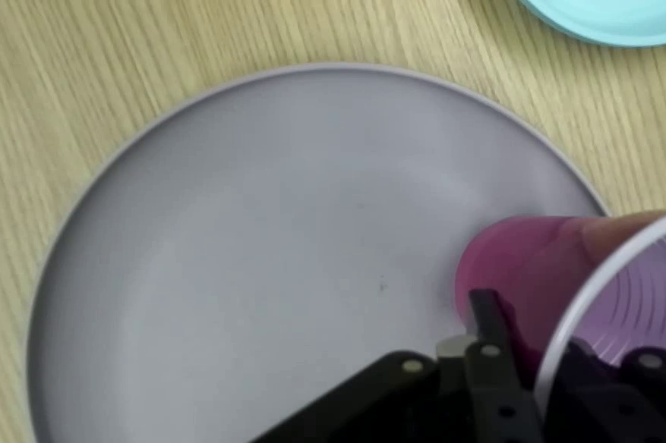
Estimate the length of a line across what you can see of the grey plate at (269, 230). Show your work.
Physical size: about 24.0 cm
Opposite edges: (35, 436), (478, 96)
Size in the image = sqrt((478 - 35)^2 + (436 - 96)^2) = 558 px
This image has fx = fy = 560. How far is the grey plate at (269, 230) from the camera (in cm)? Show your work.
Depth = focal length * physical size / size in the image = 560 * 24.0 / 558 = 24.1 cm
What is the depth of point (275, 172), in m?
0.236
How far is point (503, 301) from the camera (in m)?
0.157
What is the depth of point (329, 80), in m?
0.232
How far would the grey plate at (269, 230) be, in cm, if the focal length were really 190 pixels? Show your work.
Depth = focal length * physical size / size in the image = 190 * 24.0 / 558 = 8.2 cm
